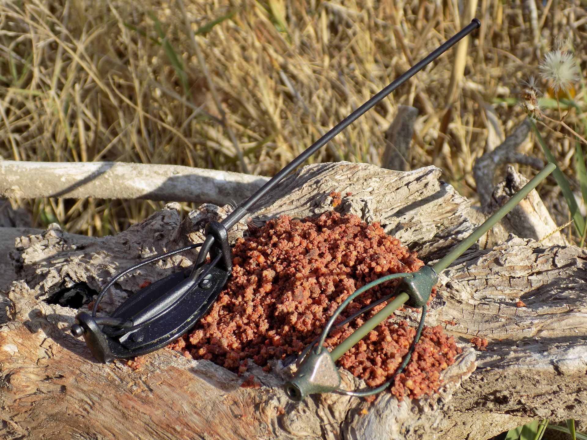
<question>Tell which of the long black metal rod at (x=326, y=138) and the method feeder at (x=208, y=278) is physically bigger.
A. the method feeder
B. the long black metal rod</question>
<answer>A</answer>
<question>Work out whether the green wire loop at (x=399, y=368) or the long black metal rod at (x=326, y=138) is the more distant one.
A. the green wire loop
B. the long black metal rod</question>
<answer>B</answer>
<question>What's the distance from my viewpoint to the method feeder at (x=208, y=278)?
A. 8.8 in
B. 18.0 in</question>
<answer>A</answer>
